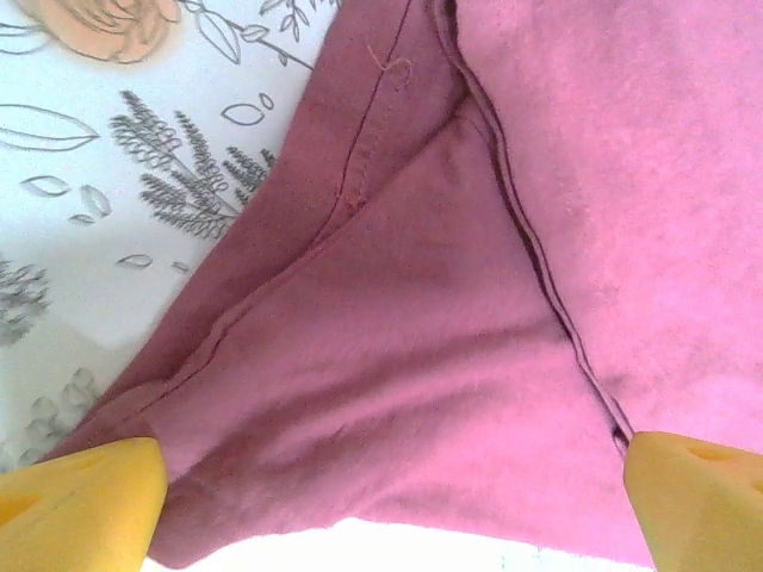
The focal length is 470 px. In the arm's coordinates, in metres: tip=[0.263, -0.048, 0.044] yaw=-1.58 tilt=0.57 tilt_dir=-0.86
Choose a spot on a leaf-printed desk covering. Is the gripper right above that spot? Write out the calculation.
Leaf-printed desk covering: at (147, 116)
Where the gripper would land: (348, 414)
Offset right in the image ~ -0.042 m
Offset up in the image ~ 0.071 m
Image right, in the arm's axes = (cos(yaw), sin(yaw)) = (cos(-1.58), sin(-1.58)) = (-0.009, -1.000)
Image up, in the arm's axes = (-sin(yaw), cos(yaw)) = (1.000, -0.009)
Move = offset right * image right + offset up * image up = -0.042 * (-0.009, -1.000) + 0.071 * (1.000, -0.009) = (0.071, 0.041) m
Target = tip + move = (0.263, -0.048) + (0.071, 0.041) = (0.334, -0.007) m
Distance to move = sqrt(0.071**2 + 0.041**2) = 0.082 m
Lined up (within 0.02 m)? 0.082 >= 0.02, so no
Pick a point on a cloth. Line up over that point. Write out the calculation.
Cloth: at (491, 247)
Where the gripper would land: (348, 414)
Offset right in the image ~ 0.046 m
Offset up in the image ~ 0.041 m
Image right, in the arm's axes = (cos(yaw), sin(yaw)) = (cos(-1.58), sin(-1.58)) = (-0.009, -1.000)
Image up, in the arm's axes = (-sin(yaw), cos(yaw)) = (1.000, -0.009)
Move = offset right * image right + offset up * image up = 0.046 * (-0.009, -1.000) + 0.041 * (1.000, -0.009) = (0.041, -0.046) m
Target = tip + move = (0.263, -0.048) + (0.041, -0.046) = (0.304, -0.094) m
Distance to move = sqrt(0.041**2 + (-0.046)**2) = 0.062 m
Lined up to begin with (within 0.02 m)? 0.062 >= 0.02, so no
